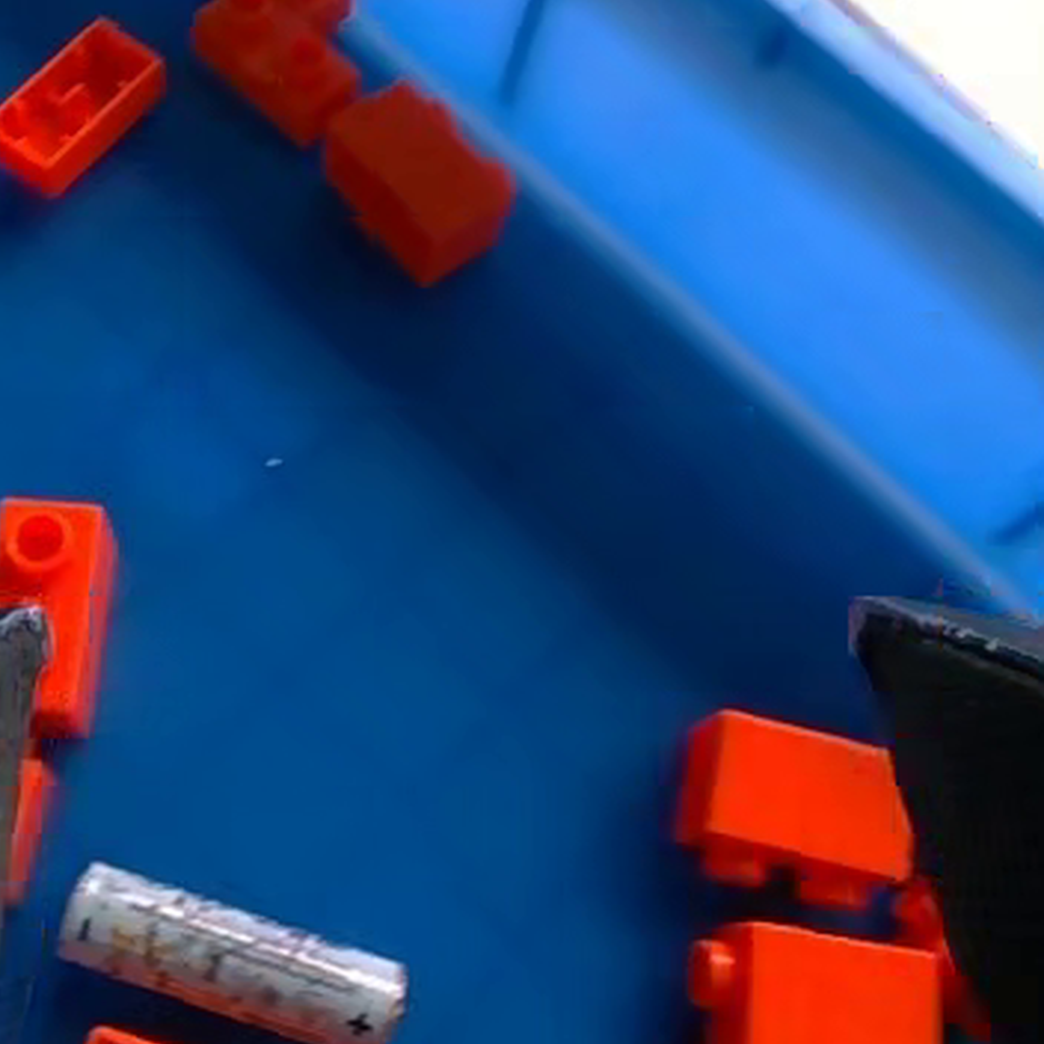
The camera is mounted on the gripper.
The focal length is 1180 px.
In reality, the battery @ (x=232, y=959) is 13 millimetres wide.
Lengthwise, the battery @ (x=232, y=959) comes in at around 44 millimetres.
